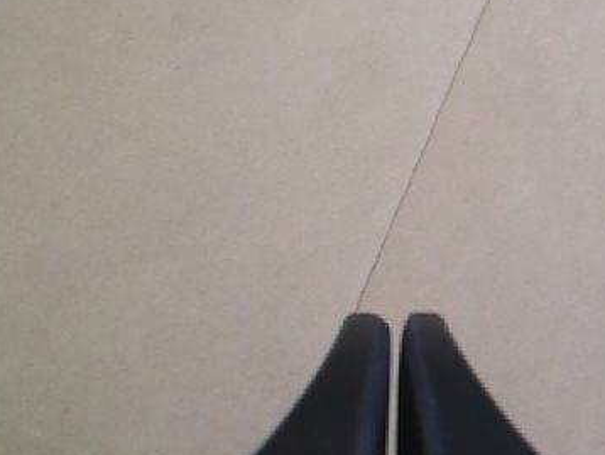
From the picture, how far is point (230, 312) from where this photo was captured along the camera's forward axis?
0.924 ft

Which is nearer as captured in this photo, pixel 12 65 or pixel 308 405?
pixel 308 405

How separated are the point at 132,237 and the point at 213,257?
0.030 metres

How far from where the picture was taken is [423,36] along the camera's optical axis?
317mm

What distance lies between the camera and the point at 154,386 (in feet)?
0.901

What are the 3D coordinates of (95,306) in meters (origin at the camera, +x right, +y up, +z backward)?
(-0.068, -0.026, -0.288)

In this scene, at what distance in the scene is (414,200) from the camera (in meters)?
0.290

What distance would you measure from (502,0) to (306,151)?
101mm

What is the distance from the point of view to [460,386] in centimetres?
9.7

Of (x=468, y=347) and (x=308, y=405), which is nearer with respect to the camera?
(x=308, y=405)

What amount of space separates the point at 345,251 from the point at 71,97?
12.2cm

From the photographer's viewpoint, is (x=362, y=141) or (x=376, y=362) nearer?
(x=376, y=362)

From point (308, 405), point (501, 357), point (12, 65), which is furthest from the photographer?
point (12, 65)

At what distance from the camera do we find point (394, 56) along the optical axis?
0.314 meters

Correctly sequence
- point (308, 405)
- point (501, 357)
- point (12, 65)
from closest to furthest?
1. point (308, 405)
2. point (501, 357)
3. point (12, 65)

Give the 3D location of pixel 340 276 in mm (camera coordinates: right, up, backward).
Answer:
(13, -16, -282)

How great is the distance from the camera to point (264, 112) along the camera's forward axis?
0.311m

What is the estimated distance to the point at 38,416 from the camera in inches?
10.85

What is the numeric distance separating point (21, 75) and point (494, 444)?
28.6 cm

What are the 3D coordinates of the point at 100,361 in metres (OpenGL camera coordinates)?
(-0.064, -0.042, -0.281)

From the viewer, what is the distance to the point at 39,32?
33.7cm

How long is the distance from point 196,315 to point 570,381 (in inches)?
4.78
